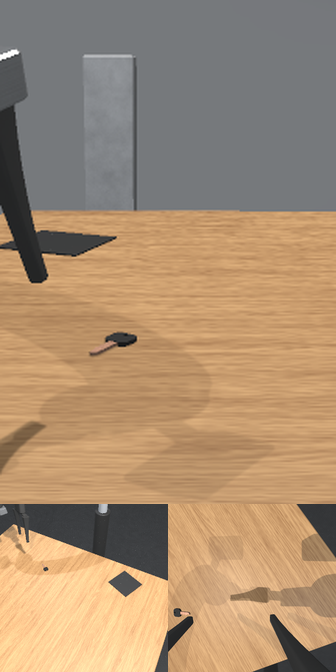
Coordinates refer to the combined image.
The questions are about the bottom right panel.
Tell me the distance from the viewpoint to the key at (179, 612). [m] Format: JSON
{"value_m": 0.222}
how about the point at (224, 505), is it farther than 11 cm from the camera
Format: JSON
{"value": true}
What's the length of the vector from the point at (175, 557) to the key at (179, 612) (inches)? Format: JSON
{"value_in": 5.5}
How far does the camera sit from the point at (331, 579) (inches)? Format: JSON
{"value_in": 6.5}
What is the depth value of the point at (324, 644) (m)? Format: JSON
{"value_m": 0.173}
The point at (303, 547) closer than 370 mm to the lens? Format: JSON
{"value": true}
